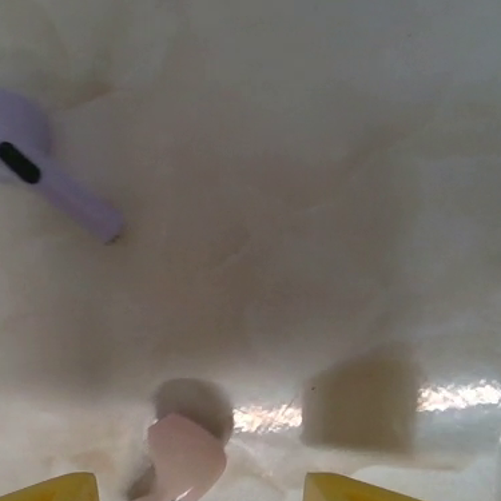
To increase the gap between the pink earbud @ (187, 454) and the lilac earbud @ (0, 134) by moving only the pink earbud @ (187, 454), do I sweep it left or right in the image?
right
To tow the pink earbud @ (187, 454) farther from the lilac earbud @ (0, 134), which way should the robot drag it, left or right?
right
